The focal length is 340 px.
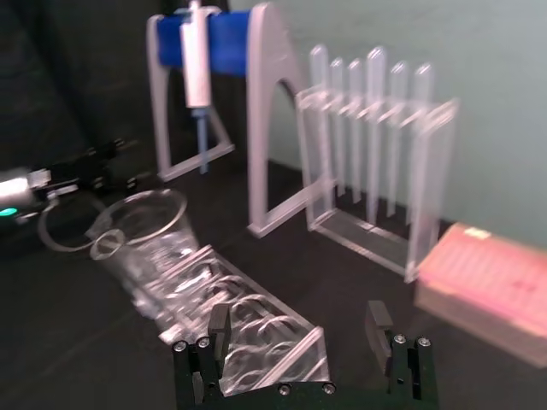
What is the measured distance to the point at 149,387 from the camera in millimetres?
315

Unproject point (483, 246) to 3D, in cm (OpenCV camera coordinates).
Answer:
(20.4, 3.9, 32.3)

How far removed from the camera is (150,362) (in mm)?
336

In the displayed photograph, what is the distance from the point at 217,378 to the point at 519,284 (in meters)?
0.28

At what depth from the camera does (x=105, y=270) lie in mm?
458

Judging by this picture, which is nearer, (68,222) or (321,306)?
(321,306)

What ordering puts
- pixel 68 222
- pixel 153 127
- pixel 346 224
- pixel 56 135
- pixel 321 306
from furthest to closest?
pixel 153 127
pixel 56 135
pixel 68 222
pixel 346 224
pixel 321 306

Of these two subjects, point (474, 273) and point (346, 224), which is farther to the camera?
point (346, 224)

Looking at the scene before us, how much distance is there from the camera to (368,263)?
1.302 feet

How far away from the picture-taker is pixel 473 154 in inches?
26.60

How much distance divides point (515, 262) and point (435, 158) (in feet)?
0.39

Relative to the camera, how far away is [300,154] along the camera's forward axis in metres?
1.03

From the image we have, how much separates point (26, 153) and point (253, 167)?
0.66 m

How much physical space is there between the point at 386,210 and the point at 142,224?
32.3cm

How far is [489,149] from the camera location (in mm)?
649

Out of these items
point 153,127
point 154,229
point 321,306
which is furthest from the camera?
point 153,127

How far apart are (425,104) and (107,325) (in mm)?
401

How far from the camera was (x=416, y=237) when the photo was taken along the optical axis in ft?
1.09

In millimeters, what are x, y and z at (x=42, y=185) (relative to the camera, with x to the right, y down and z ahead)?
(-306, -27, 442)

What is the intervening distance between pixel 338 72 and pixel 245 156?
1.239 feet

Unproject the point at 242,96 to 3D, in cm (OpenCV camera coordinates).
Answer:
(-9.2, -33.0, 101.1)

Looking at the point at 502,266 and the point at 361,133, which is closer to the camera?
the point at 502,266

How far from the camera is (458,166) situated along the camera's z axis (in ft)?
2.34
